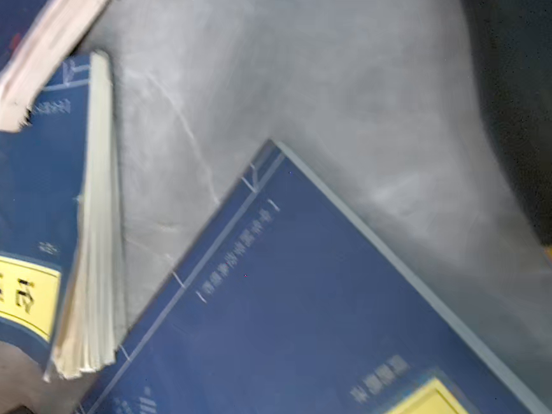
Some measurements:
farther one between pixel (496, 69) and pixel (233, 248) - pixel (233, 248)
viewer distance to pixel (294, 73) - 155 millimeters
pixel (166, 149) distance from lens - 181 millimeters
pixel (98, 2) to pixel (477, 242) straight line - 166 millimeters
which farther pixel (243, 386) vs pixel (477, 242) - pixel (243, 386)
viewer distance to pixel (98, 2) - 177 millimeters
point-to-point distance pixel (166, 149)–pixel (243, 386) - 97 millimeters
